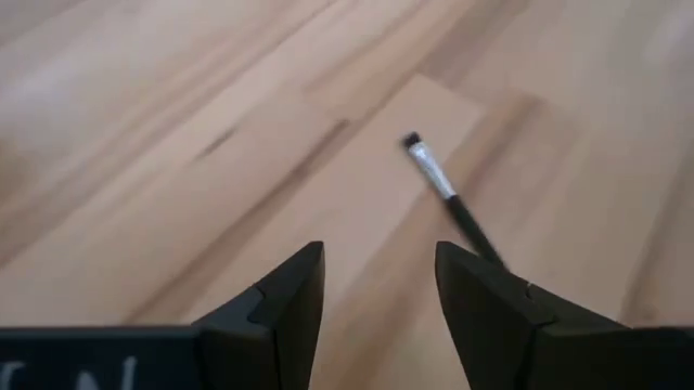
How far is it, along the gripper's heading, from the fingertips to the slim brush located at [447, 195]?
5.5 cm
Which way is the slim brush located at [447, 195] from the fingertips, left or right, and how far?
Right: 3.4 cm
